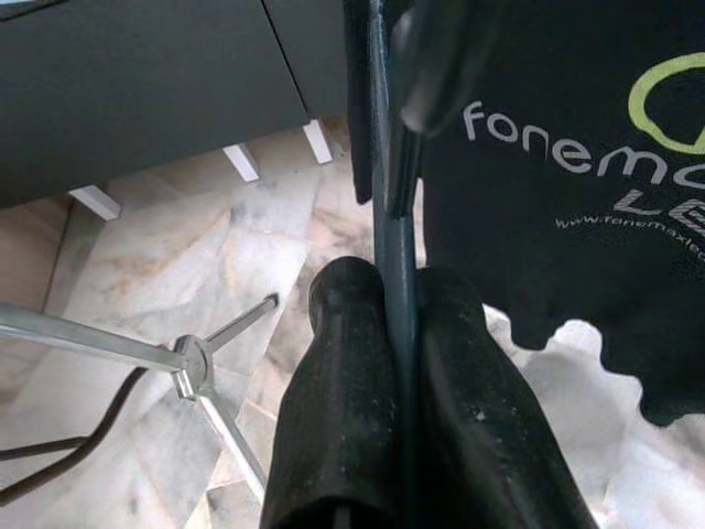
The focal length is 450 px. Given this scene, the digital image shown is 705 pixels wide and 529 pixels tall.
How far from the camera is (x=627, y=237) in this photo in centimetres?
33.2

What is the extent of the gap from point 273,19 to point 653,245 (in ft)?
2.067

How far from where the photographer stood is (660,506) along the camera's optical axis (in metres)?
0.654

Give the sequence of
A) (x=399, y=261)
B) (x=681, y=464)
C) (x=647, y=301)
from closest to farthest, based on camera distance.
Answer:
(x=399, y=261) → (x=647, y=301) → (x=681, y=464)

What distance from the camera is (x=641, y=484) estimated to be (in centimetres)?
67.1

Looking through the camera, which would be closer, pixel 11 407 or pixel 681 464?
pixel 681 464

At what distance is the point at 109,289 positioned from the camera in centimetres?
110.0

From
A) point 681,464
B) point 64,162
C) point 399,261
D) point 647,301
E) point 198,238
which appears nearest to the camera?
point 399,261

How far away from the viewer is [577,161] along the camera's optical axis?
286 mm

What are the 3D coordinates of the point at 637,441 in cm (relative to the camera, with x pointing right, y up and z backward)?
(43.9, -27.4, -69.7)

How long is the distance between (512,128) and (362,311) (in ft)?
0.868

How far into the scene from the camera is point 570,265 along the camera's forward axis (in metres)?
0.403

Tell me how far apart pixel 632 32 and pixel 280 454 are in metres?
0.229

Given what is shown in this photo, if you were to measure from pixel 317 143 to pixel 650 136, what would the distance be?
89.8cm

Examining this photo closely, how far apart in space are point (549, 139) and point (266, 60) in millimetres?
612

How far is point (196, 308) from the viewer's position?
1012 mm

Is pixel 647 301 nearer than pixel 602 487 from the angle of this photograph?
Yes

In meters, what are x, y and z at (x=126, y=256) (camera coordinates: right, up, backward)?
(-0.591, 0.026, -1.142)

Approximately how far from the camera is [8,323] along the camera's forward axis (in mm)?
361

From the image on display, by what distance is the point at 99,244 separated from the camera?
3.893 ft

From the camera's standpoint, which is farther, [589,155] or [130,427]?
[130,427]

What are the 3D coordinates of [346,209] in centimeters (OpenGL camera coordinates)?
(-2.4, 13.1, -104.7)
